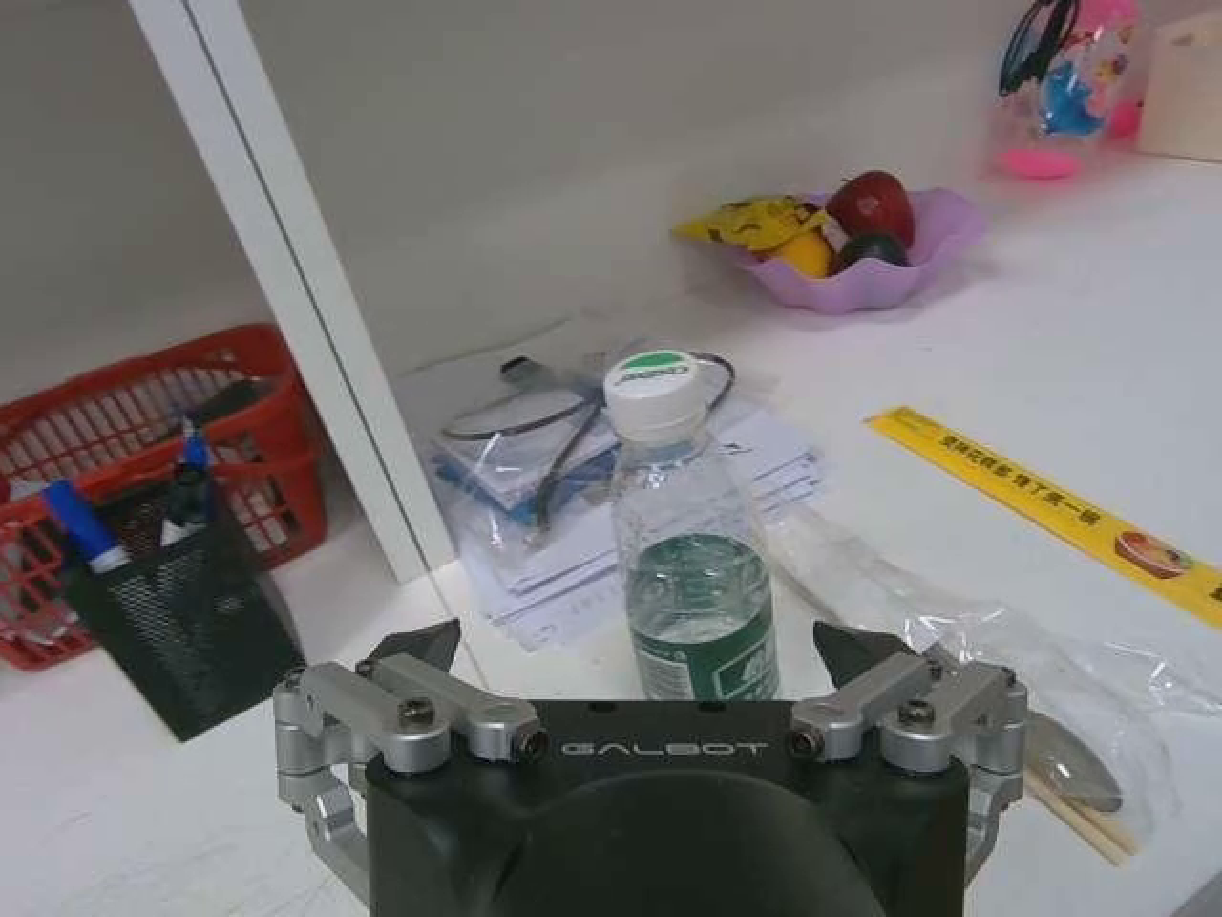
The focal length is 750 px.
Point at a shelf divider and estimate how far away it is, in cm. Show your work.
Pixel: (287, 287)
Edge pixels: (263, 293), (338, 259)
Size in the image = √((338 − 263)² + (293 − 259)²) = 82 px
Physical size ≈ 3.8 cm
Depth = focal length × physical size / size in the image = 750 × 3.8 / 82 = 34.8 cm
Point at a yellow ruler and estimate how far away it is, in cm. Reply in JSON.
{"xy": [1051, 507], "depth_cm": 40.4}
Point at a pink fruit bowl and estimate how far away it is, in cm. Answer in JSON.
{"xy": [869, 241], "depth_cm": 61.6}
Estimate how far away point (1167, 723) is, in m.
0.30
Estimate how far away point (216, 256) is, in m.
0.55
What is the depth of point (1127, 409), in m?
0.46
